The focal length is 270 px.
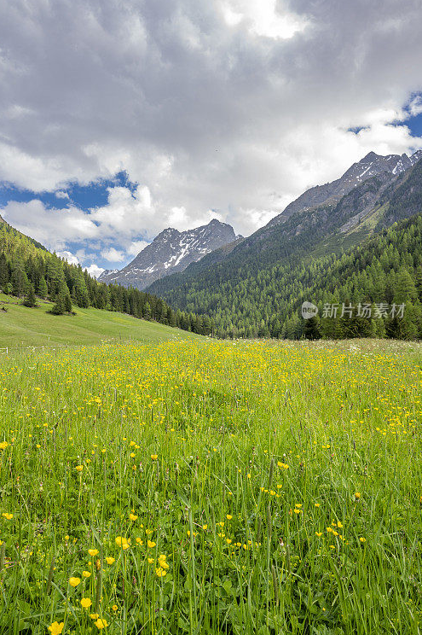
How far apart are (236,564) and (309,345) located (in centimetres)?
1608

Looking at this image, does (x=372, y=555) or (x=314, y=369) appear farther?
(x=314, y=369)

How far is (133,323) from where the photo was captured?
69.5 m

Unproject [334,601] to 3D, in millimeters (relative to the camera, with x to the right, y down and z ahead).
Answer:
(799, 1841, 1835)

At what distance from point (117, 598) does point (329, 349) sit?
1367 centimetres

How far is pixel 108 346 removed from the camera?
15131mm

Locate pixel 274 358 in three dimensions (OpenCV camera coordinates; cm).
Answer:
(233, 156, 1027)

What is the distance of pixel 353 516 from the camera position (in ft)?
8.54

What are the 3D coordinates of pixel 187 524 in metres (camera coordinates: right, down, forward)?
(-0.22, 1.92, 2.59)

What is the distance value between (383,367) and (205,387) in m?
6.75

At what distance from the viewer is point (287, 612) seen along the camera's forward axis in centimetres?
186

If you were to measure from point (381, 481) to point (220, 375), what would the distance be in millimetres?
4563

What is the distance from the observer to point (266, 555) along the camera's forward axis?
2.17 meters

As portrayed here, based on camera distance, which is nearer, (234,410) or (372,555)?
(372,555)

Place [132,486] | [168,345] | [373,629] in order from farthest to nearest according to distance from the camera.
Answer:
1. [168,345]
2. [132,486]
3. [373,629]

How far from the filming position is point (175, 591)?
76.5 inches

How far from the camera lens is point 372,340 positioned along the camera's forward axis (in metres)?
22.8

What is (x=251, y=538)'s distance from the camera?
2.29 meters

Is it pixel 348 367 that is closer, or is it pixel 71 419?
pixel 71 419

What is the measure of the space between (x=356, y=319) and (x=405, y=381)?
147ft

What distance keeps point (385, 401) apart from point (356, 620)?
5.08 meters

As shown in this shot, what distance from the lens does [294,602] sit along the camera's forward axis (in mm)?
1997

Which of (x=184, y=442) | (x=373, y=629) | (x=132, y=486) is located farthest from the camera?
(x=184, y=442)
